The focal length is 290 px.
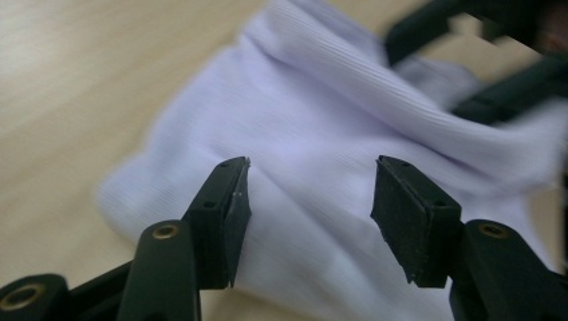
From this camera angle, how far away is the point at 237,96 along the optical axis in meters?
0.183

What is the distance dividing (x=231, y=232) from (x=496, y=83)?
0.093 m

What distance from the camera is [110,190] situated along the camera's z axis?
0.132 metres

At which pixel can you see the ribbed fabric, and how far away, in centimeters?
(335, 113), 18.4 centimeters

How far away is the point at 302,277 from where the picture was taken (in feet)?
0.378

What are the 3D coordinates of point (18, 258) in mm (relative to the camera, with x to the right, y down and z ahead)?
(-109, 40, 118)

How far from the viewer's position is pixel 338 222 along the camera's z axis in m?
0.137

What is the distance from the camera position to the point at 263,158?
162 mm

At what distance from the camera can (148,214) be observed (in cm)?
11.6

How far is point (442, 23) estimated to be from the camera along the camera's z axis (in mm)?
139

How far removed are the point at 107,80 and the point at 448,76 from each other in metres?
0.261

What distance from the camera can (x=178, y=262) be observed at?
58mm

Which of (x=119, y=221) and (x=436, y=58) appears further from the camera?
(x=436, y=58)

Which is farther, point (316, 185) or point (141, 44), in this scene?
point (141, 44)

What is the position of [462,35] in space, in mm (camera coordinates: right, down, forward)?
(185, -130, 299)

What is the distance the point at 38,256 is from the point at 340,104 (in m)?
0.171

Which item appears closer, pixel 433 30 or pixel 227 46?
pixel 433 30

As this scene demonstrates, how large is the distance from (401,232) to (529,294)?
0.034 meters
